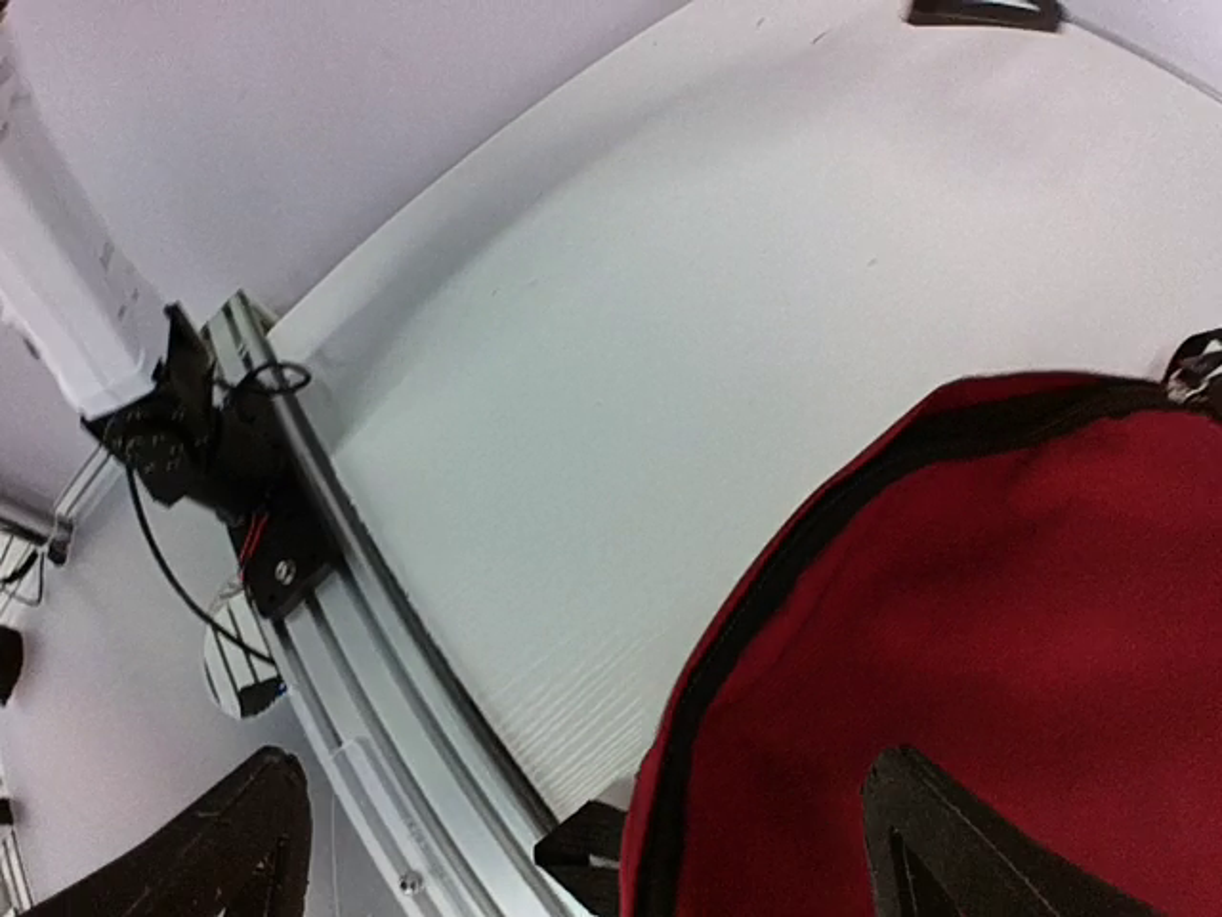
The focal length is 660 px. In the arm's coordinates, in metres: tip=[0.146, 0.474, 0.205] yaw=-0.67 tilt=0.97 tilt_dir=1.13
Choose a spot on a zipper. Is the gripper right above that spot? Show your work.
Zipper: pixel (1012, 425)
Going straight down, the gripper lands at: (743, 770)
Error right in the picture ≈ 0.140 m
Error up in the picture ≈ 0.131 m
Picture right, in the arm's axes = (cos(yaw), sin(yaw)) = (cos(-0.67), sin(-0.67)) = (0.784, -0.621)
Picture up, in the arm's axes = (-sin(yaw), cos(yaw)) = (0.621, 0.784)
Move = error right × picture right + error up × picture up = 0.140 × (0.784, -0.621) + 0.131 × (0.621, 0.784) = (0.191, 0.016) m
New position = tip + move = (0.146, 0.474) + (0.191, 0.016) = (0.337, 0.490) m
Distance to move = √(0.191² + 0.016²) = 0.192 m
Lined up (within 0.02 m)? 0.192 ≥ 0.02, so no
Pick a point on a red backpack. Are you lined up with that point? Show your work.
Red backpack: pixel (948, 705)
Going straight down, the gripper lands at: (743, 770)
Error right in the picture ≈ 0.089 m
Error up in the picture ≈ 0.017 m
Picture right, in the arm's axes = (cos(yaw), sin(yaw)) = (cos(-0.67), sin(-0.67)) = (0.784, -0.621)
Picture up, in the arm's axes = (-sin(yaw), cos(yaw)) = (0.621, 0.784)
Move = error right × picture right + error up × picture up = 0.089 × (0.784, -0.621) + 0.017 × (0.621, 0.784) = (0.080, -0.042) m
New position = tip + move = (0.146, 0.474) + (0.080, -0.042) = (0.226, 0.432) m
Distance to move = √(0.080² + (-0.042)²) = 0.090 m
Lined up (within 0.02 m)? 0.090 ≥ 0.02, so no
